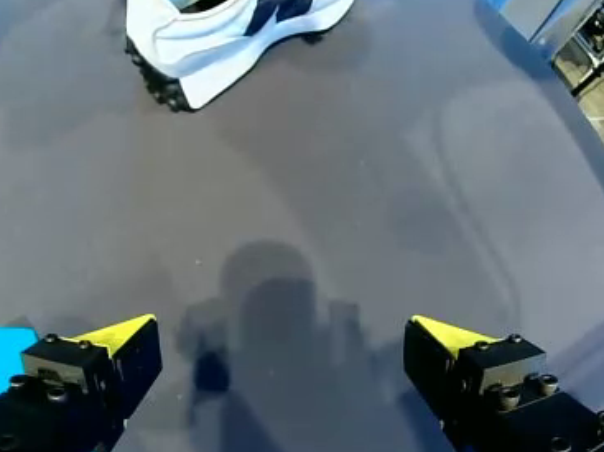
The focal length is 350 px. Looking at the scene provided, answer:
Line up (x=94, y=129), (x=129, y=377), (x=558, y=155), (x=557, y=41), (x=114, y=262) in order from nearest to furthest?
(x=129, y=377), (x=114, y=262), (x=94, y=129), (x=558, y=155), (x=557, y=41)

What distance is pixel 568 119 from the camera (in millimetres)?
317

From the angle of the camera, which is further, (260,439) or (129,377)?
(260,439)

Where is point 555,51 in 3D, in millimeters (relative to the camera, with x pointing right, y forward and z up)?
(639, 610, 406)

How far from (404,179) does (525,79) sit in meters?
0.226

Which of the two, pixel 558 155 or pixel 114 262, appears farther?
pixel 558 155

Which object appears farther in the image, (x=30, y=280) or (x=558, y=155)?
(x=558, y=155)

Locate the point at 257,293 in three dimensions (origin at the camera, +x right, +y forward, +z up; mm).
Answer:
(-33, 255, -51)

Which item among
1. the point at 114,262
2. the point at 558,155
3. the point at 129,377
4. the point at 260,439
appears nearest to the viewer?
the point at 129,377

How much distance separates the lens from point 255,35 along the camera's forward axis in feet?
0.871

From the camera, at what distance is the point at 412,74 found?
0.309m

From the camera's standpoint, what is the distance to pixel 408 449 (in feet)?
0.761

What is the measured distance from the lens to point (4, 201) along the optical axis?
0.252m

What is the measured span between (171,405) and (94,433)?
7.79 inches

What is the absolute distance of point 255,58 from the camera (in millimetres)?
289

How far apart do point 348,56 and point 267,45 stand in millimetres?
80

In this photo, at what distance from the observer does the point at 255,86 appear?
294mm

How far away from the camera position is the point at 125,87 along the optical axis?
0.942ft

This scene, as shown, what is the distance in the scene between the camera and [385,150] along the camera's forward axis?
0.945 ft

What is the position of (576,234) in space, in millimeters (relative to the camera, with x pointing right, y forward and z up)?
(290, 284, -18)

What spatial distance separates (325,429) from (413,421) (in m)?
0.071

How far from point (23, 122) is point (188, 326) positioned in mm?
280

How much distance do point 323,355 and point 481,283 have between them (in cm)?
14.5
